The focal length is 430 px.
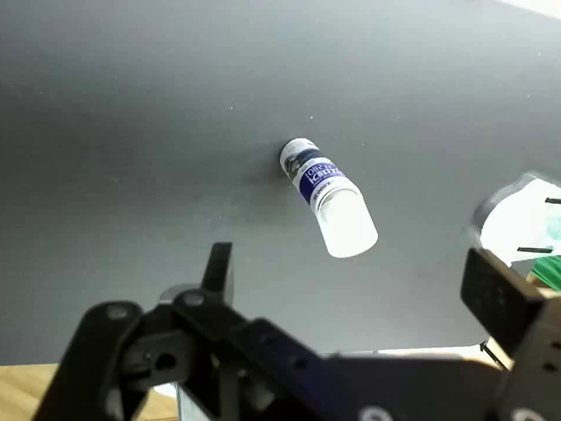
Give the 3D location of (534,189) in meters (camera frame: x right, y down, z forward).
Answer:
(0.483, -0.040, 0.828)

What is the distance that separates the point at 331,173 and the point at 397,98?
212 millimetres

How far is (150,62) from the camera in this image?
0.539m

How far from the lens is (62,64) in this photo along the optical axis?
0.512 metres

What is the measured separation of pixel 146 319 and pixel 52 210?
1.848ft

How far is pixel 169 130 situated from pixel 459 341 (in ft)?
2.782

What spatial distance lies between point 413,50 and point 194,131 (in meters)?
0.339

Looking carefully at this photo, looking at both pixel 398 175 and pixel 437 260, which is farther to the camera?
pixel 437 260

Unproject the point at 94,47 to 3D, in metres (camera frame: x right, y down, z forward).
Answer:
(-0.224, -0.197, 0.512)

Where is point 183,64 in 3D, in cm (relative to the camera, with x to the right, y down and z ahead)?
(-12.6, -18.9, 55.1)

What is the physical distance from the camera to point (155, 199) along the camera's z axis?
633 mm

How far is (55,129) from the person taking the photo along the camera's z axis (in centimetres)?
54.6

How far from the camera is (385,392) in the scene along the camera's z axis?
8.3 cm

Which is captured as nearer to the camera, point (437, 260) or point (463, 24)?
point (463, 24)

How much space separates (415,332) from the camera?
972 millimetres

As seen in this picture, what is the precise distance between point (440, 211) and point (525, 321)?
72.4 cm

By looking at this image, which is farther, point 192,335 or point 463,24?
point 463,24

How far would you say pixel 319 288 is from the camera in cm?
81.9

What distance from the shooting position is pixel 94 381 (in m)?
0.083

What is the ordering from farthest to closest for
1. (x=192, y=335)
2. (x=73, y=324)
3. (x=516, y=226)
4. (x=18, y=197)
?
1. (x=516, y=226)
2. (x=73, y=324)
3. (x=18, y=197)
4. (x=192, y=335)

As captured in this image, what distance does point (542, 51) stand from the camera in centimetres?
69.9

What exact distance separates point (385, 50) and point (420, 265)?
17.30 inches

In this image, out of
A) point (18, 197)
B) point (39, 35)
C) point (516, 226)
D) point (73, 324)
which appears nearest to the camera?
point (39, 35)
